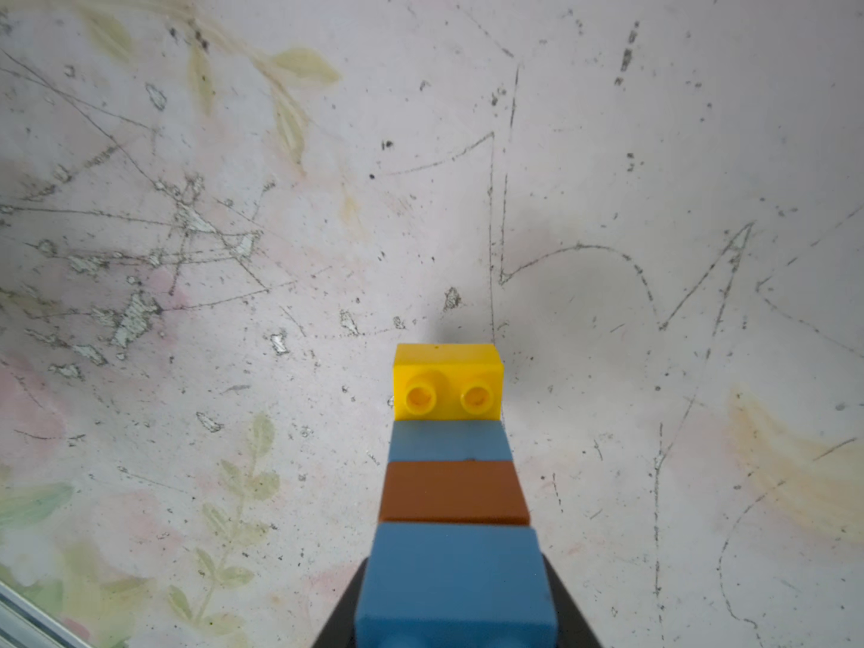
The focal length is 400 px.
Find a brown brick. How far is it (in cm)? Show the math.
Pixel: (467, 490)
Endpoints: (384, 489), (522, 493)
Apparent size = √((522 - 384)² + (493 - 489)²) = 138 px
Real size ≈ 3.0 cm
Depth = focal length · real size / apparent size = 400 · 3.0 / 138 = 8.7 cm
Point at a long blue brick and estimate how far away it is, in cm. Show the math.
Pixel: (423, 441)
Endpoints: (390, 441), (507, 440)
Apparent size = √((507 - 390)² + (441 - 440)²) = 117 px
Real size ≈ 3.1 cm
Depth = focal length · real size / apparent size = 400 · 3.1 / 117 = 10.6 cm
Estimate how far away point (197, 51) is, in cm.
16.8
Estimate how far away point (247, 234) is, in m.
0.186
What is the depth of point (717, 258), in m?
0.164
